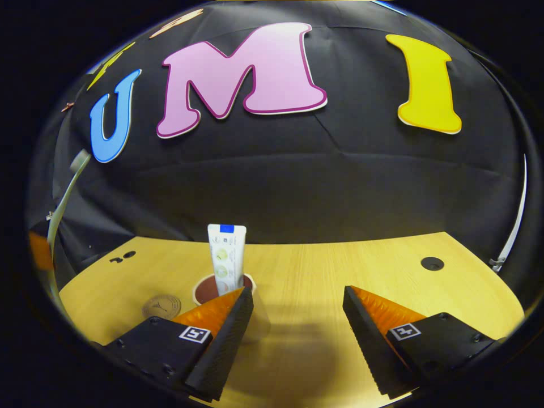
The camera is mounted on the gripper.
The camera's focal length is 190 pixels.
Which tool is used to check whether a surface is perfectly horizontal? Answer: A spirit level
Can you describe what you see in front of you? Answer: A white tube stands in a cup on a light wooden table between my gripper's fingers, with large colourful letters on a black backdrop behind.
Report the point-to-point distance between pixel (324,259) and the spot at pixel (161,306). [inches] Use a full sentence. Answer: Measured point to point, pixel (324,259) and the spot at pixel (161,306) are 13.9 in apart.
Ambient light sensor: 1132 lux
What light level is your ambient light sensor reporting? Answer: It is reporting 1132 lux.
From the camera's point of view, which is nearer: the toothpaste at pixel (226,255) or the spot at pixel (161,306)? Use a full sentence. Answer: Looking at the toothpaste at pixel (226,255) and the spot at pixel (161,306), the camera sits closer to the toothpaste.
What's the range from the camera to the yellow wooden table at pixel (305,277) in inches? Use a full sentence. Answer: The camera sees the yellow wooden table at pixel (305,277) at a depth of 12.1 in.
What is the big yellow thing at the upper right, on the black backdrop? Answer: A letter I
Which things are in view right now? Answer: Wooden table, cup, white tube, colourful letters, black backdrop, gripper fingers
